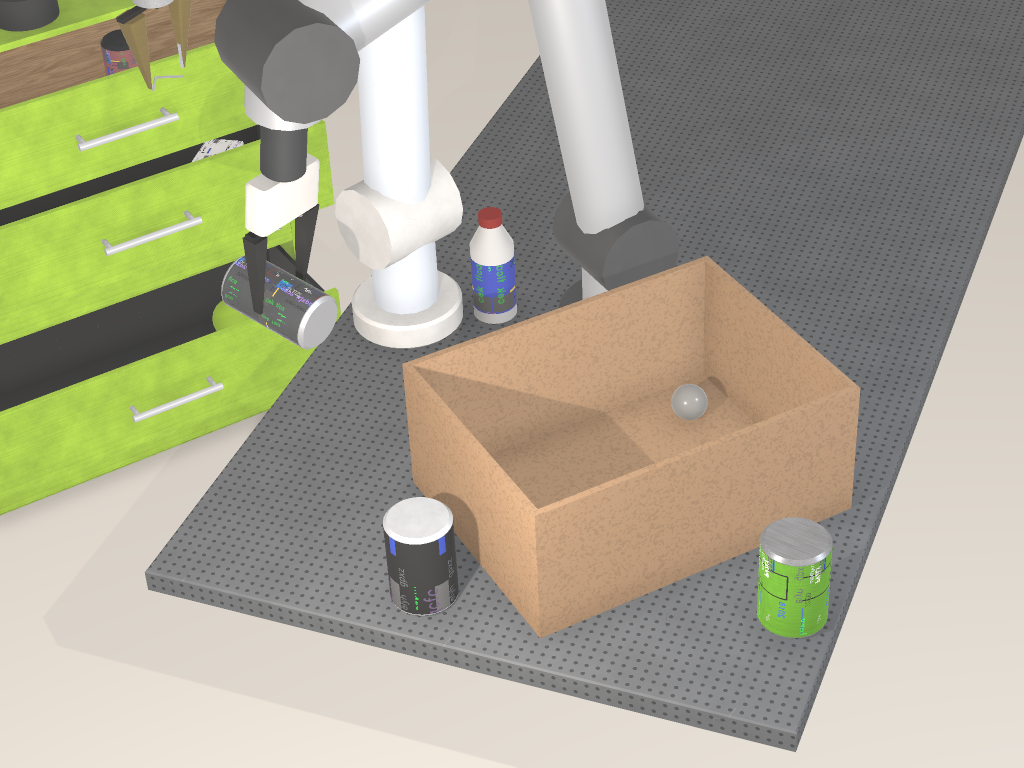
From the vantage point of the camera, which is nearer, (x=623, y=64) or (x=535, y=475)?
(x=535, y=475)

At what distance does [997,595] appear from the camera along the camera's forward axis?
3199 millimetres

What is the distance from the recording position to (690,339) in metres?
2.47

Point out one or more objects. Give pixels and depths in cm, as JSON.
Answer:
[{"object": "bottle", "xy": [493, 269], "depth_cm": 257.4}]

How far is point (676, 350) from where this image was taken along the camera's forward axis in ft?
8.11

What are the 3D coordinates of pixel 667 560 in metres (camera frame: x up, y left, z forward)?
(-0.189, -0.166, 2.205)

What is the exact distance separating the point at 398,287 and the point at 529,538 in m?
0.56

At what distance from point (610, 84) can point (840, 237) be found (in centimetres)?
53.6

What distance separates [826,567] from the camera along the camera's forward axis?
82.99 inches

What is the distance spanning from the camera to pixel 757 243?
108.07 inches

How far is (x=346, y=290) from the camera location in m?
3.94

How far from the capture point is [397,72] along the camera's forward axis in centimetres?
237.3

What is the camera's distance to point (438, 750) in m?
2.99

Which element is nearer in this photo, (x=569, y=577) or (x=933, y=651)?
(x=569, y=577)

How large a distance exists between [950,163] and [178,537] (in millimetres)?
1234

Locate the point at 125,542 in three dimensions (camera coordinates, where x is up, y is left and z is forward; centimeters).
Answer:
(-26.0, 63.4, 338.4)

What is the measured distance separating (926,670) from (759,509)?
0.96 metres
